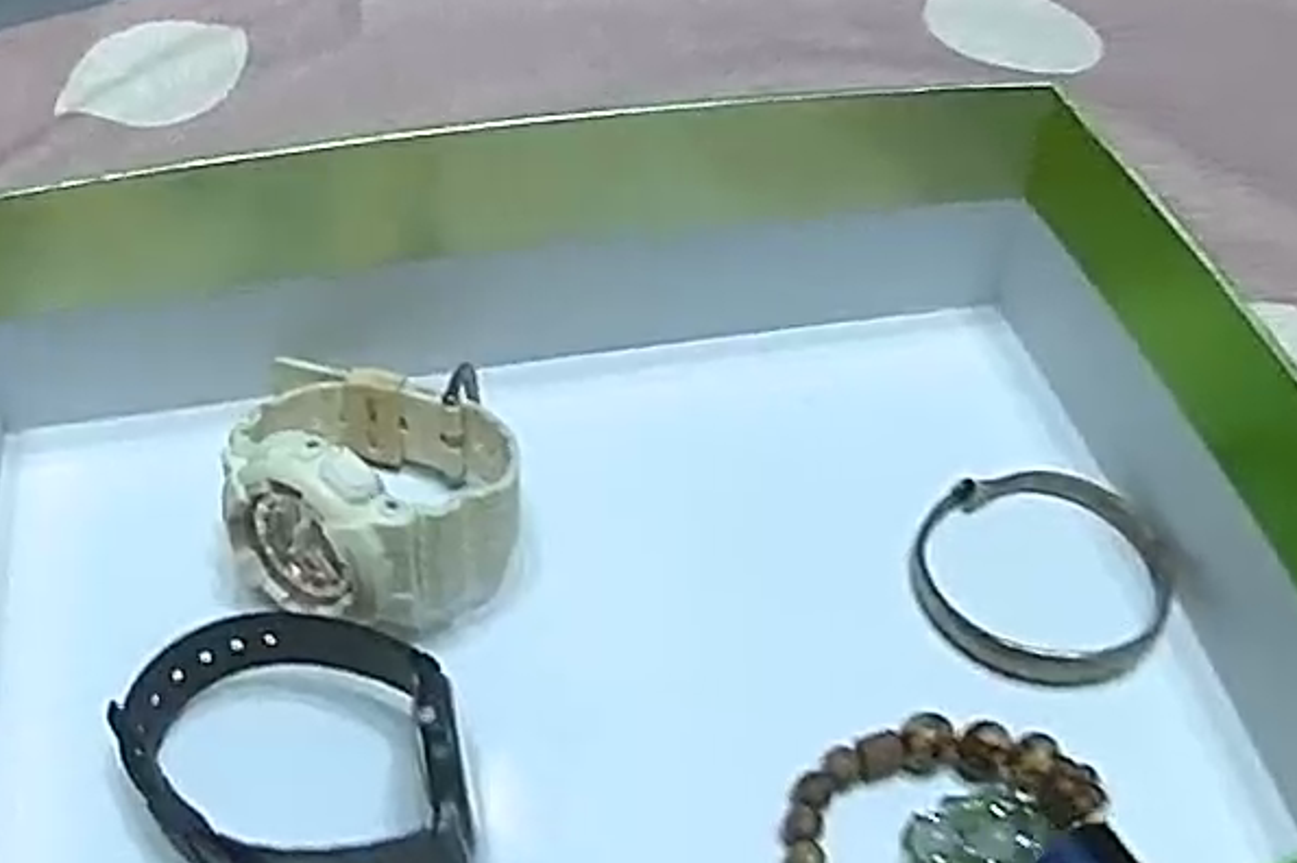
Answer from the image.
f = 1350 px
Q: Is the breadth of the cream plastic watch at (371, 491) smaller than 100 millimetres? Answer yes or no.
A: yes
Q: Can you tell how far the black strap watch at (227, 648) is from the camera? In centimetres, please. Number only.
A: 26.7
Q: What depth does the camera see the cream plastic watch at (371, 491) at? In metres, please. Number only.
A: 0.260
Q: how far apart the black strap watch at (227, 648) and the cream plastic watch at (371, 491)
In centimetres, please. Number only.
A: 4.4
